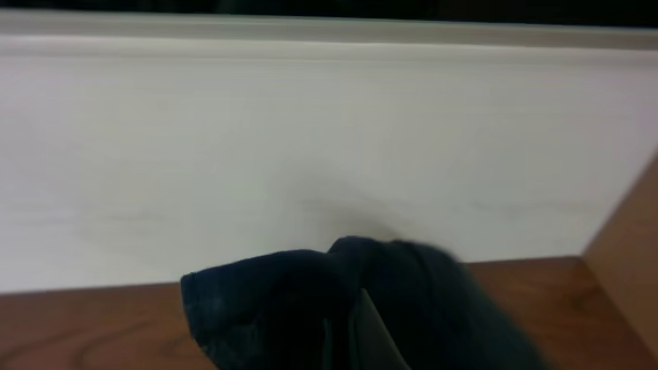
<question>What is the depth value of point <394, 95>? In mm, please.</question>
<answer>approximately 420 mm</answer>
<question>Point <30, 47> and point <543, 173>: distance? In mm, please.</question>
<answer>approximately 616 mm</answer>
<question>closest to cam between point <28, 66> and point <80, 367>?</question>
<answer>point <28, 66></answer>
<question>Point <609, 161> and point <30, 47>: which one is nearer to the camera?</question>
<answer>point <30, 47></answer>
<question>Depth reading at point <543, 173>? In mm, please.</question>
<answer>approximately 523 mm</answer>
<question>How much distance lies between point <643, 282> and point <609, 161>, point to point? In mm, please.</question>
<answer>approximately 196 mm</answer>
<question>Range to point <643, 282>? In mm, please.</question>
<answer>approximately 549 mm</answer>
